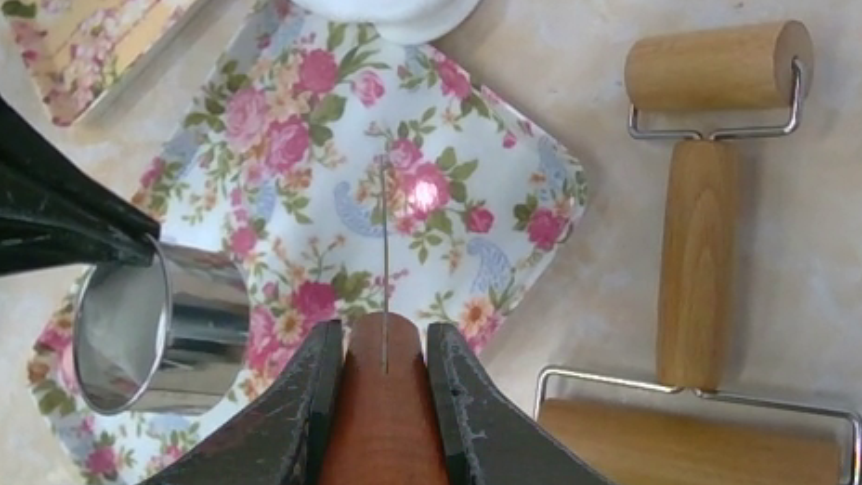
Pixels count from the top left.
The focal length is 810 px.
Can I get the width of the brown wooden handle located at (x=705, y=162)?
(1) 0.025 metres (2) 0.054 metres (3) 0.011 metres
1
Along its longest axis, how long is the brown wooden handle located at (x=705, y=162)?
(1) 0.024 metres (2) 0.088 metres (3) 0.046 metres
2
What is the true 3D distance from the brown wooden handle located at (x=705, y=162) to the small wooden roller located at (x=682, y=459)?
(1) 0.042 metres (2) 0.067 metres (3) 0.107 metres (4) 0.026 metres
3
